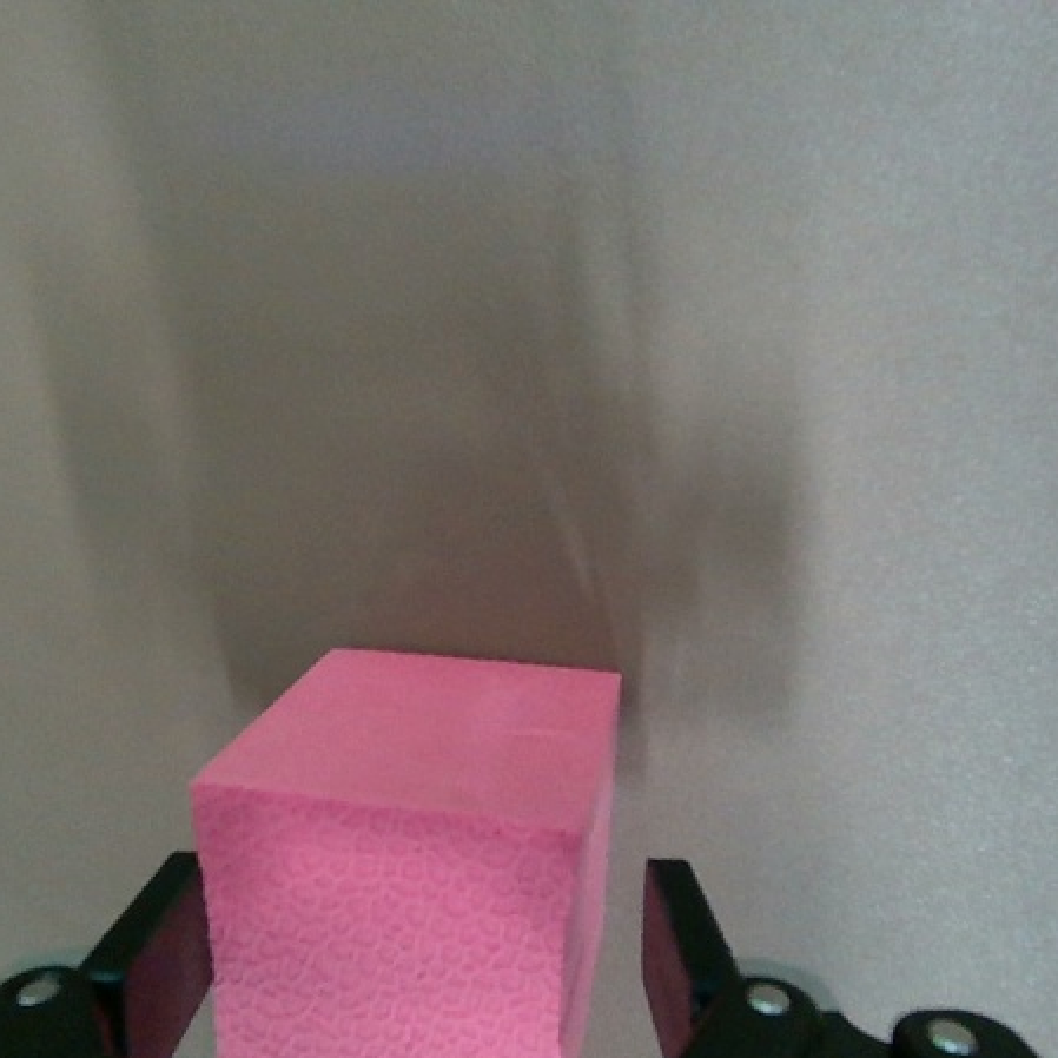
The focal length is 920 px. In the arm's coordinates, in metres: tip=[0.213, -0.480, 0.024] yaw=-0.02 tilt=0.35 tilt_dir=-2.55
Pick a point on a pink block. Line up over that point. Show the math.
Pink block: at (399, 896)
Going straight down, the gripper lands at: (430, 921)
Offset right in the picture ≈ 0.007 m (measured in the arm's xy plane; from this camera angle, the point appears left of the landing spot)
Offset up in the picture ≈ 0.028 m
Picture right, in the arm's axes = (cos(yaw), sin(yaw)) = (cos(-0.02), sin(-0.02)) = (1.000, -0.020)
Picture up, in the arm's axes = (-sin(yaw), cos(yaw)) = (0.020, 1.000)
Move = offset right × picture right + offset up × picture up = 0.007 × (1.000, -0.020) + 0.028 × (0.020, 1.000) = (0.008, 0.028) m
Goal = tip + move = (0.213, -0.480) + (0.008, 0.028) = (0.221, -0.452) m
Length of the move = √(0.008² + 0.028²) = 0.029 m
Lined up already (within 0.02 m)? 0.029 ≥ 0.02, so no
